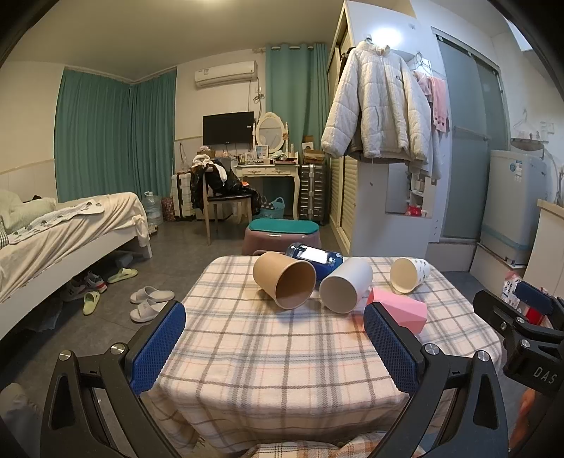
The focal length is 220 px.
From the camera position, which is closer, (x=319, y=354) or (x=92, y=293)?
(x=319, y=354)

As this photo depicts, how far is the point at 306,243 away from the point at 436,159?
107.5 centimetres

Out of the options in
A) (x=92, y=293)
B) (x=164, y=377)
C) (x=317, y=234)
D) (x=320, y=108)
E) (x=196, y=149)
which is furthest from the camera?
(x=196, y=149)

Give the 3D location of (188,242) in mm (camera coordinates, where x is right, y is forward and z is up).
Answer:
(-867, 2087, -6)

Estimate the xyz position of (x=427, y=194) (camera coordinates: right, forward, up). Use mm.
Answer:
(1166, 1318, 357)

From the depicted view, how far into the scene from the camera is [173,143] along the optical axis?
2.865 m

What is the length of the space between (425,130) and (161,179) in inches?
137.27

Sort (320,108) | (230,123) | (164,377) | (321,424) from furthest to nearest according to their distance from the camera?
(230,123) > (320,108) > (164,377) > (321,424)

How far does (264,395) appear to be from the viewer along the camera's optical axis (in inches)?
8.07

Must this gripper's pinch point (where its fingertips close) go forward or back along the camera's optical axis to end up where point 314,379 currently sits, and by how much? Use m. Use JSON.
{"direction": "forward", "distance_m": 0.094}

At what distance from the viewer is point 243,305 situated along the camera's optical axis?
14.60 inches

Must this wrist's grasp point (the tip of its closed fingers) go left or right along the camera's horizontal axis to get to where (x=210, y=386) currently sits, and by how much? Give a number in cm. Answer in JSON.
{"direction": "left", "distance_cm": 7.6}

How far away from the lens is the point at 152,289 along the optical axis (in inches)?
46.52

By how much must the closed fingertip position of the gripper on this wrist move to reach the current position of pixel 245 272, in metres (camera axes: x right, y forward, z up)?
(-0.063, 0.352, -0.035)

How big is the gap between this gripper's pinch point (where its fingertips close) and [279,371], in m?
0.170

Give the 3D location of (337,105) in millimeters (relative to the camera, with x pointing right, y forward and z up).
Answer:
(325, 907, 692)

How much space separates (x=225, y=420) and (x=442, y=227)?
1.779 metres

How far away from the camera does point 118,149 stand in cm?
268.4

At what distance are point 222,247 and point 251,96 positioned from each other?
6.913 feet

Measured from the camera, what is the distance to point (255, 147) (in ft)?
8.563

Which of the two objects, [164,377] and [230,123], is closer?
[164,377]

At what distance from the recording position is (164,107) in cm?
267.9

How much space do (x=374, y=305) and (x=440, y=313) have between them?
0.346 m

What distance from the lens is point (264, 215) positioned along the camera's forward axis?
2.032 metres

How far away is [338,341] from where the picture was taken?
0.934 ft

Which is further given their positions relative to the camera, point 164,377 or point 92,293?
point 92,293

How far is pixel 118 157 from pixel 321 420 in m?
4.005
